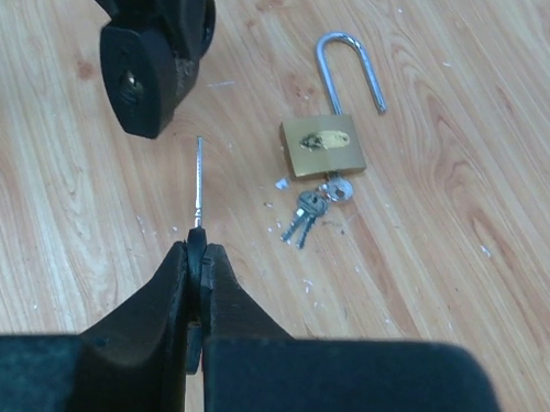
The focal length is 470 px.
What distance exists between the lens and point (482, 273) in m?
0.366

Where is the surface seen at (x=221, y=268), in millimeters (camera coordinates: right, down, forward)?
(-14, 16, 118)

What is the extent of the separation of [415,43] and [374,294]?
0.227 metres

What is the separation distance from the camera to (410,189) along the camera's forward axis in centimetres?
37.6

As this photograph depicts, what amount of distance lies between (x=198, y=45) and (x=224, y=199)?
136 mm

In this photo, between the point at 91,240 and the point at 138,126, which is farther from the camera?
the point at 91,240

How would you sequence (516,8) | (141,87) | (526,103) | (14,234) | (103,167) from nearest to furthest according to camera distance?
(141,87)
(14,234)
(103,167)
(526,103)
(516,8)

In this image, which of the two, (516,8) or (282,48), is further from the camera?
(516,8)

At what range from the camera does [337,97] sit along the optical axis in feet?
1.275

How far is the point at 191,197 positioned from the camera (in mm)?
334

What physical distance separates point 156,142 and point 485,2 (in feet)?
1.112

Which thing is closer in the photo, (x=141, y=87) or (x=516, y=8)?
(x=141, y=87)

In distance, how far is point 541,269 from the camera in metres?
0.378

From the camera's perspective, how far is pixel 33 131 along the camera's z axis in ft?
1.055

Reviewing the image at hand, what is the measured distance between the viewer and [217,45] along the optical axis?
37.9 cm

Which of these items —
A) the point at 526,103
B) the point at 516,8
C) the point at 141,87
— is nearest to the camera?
the point at 141,87

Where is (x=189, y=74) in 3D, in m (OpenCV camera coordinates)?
(-0.043, -0.066, 0.232)

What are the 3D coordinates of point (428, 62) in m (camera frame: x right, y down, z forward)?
(0.131, -0.125, 0.422)

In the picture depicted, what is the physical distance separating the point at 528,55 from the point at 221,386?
50.0 centimetres

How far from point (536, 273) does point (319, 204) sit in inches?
6.75

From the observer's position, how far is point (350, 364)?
0.111 ft

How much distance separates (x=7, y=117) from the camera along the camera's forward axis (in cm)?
32.0

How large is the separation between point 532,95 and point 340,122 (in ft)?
0.628
